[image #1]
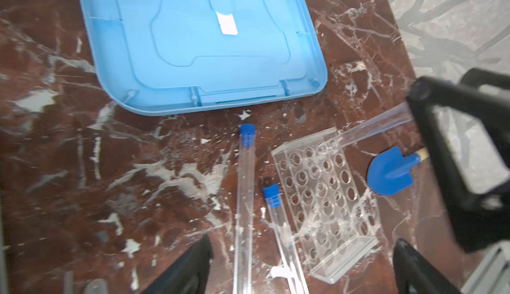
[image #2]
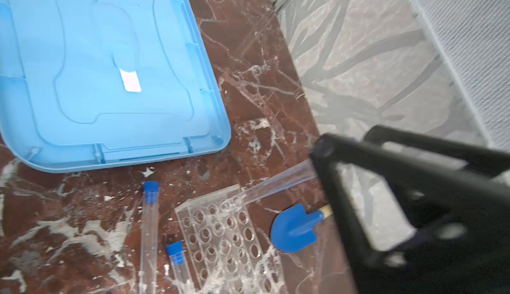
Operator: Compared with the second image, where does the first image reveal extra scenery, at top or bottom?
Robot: Bottom
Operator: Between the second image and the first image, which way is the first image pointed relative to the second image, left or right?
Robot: Left
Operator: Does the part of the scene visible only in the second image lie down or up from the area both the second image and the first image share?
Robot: Up
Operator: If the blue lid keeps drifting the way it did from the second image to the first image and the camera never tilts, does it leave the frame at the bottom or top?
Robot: Top
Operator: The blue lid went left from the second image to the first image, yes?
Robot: No
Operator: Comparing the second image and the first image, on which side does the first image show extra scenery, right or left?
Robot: Left
